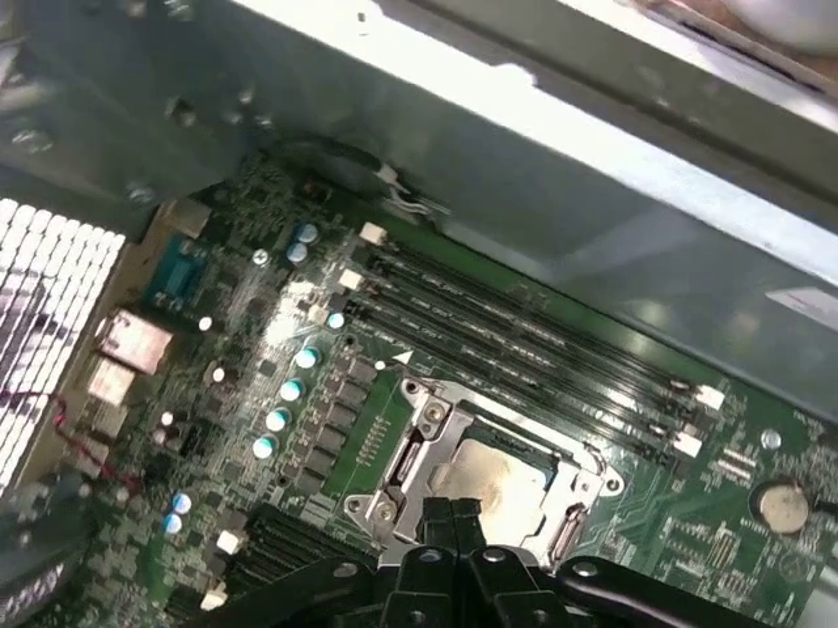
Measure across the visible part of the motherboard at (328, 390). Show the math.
True size ≈ 27.0 cm
Endpoints: (89, 391), (759, 390)
Size in the image = √((759 - 89)² + (391 - 390)²) = 670 px
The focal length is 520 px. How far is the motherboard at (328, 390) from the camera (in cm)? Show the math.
Distance = focal length · true size / size in the image = 520 · 27.0 / 670 = 21.0 cm
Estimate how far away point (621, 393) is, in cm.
21.7
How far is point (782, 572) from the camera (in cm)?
21.7
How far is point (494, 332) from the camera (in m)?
0.218
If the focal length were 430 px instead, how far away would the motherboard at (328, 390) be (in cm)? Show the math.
Distance = focal length · true size / size in the image = 430 · 27.0 / 670 = 17.3 cm
